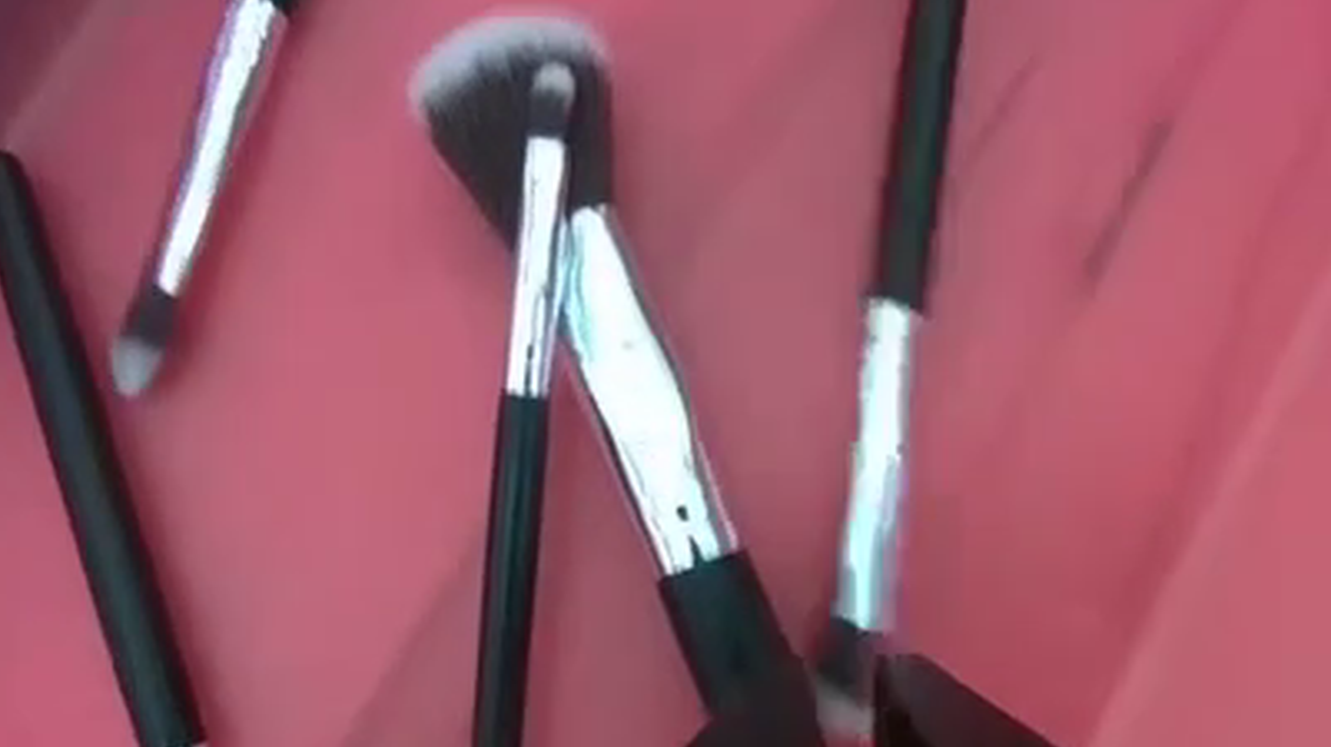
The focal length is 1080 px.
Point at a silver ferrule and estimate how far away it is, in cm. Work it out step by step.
Position in the image: (622, 360)
Edge pixels: (568, 232), (703, 561)
Size in pixels = sqrt((703 - 568)**2 + (561 - 232)**2) = 356 px
Actual size ~ 4.7 cm
Distance from the camera = focal length * actual size / size in pixels = 1080 * 4.7 / 356 = 14.3 cm
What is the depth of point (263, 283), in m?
0.148
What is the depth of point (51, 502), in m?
0.146
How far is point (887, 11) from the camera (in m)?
0.151
